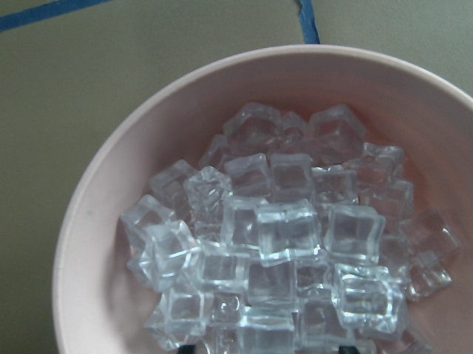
Q1. If the left and right halves of the photo were swapped, would the ice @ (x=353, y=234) end up in the left half?
A1. yes

Q2. To slide the ice toward the centre of the photo, which side of it should you push on, right or left?
A2. right

